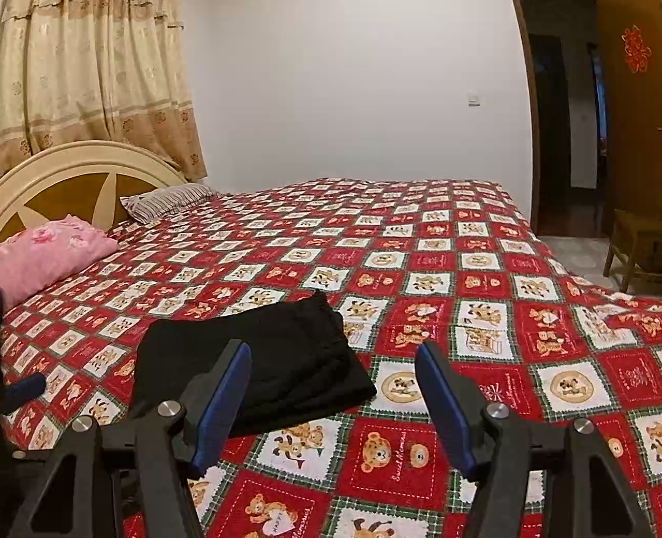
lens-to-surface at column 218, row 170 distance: 234.3 cm
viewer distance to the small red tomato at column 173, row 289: No small red tomato in view
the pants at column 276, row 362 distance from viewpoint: 36.6 cm
